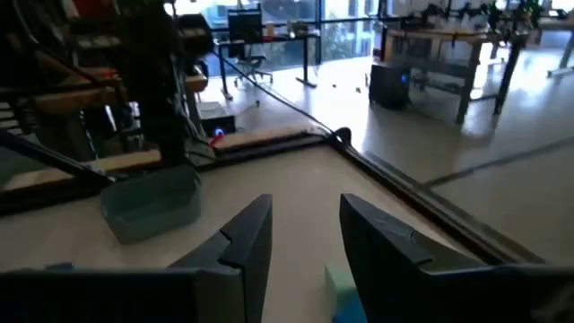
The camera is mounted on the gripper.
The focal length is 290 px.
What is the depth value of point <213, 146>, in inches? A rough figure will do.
About 27 inches

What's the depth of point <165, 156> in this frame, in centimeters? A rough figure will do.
About 60 centimeters

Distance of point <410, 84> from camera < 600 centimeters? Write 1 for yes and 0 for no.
1

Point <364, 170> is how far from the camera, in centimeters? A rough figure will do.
About 61 centimeters

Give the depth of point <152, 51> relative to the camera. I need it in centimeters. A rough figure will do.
About 39 centimeters

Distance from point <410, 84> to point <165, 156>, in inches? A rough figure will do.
About 139 inches

